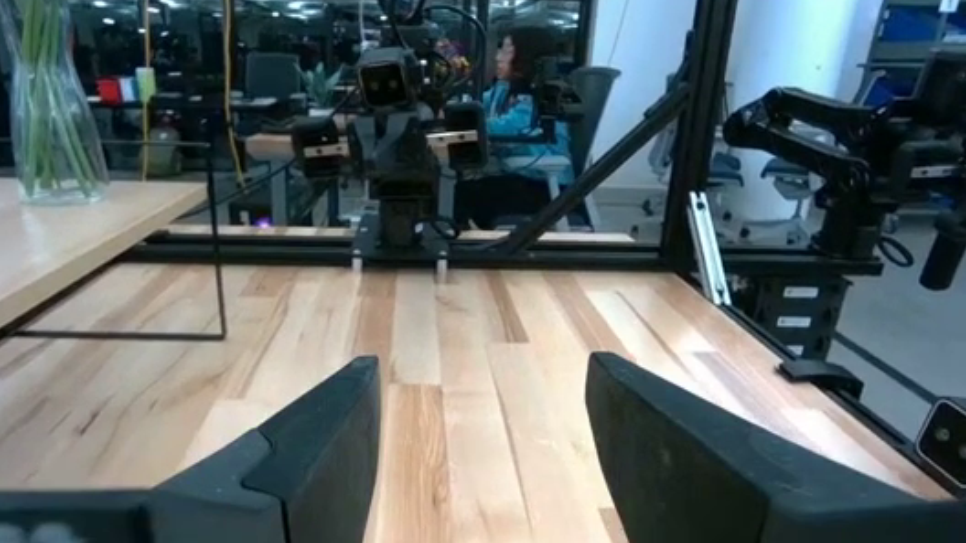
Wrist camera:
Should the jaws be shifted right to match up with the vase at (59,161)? no
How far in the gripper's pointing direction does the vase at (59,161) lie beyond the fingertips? 331 mm
